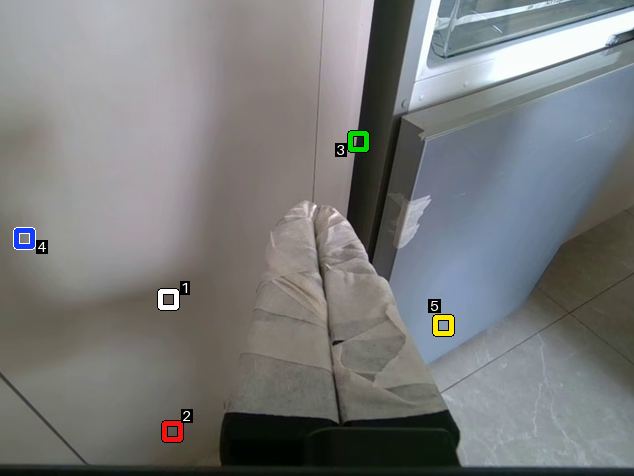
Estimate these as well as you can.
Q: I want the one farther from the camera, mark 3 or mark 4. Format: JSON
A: {"answer": "mark 3"}
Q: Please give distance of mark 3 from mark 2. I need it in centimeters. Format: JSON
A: {"answer_cm": 64.6}
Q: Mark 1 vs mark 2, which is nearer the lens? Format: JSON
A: {"answer": "mark 1"}
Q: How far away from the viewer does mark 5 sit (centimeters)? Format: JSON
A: {"answer_cm": 102.4}
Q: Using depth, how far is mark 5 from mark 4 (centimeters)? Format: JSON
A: {"answer_cm": 86.2}
